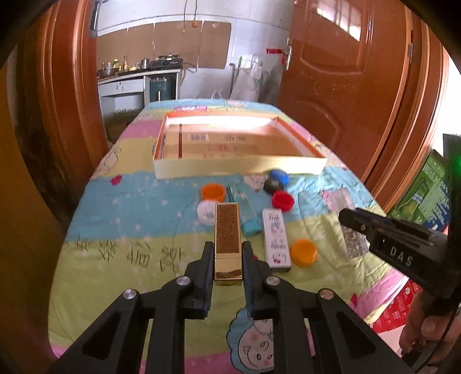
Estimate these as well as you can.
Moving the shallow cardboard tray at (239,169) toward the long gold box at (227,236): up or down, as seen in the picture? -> down
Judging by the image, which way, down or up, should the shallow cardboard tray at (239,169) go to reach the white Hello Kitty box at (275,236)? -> down
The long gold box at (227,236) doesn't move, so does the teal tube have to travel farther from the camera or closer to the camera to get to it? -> closer
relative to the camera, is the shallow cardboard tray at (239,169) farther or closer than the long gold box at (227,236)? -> farther
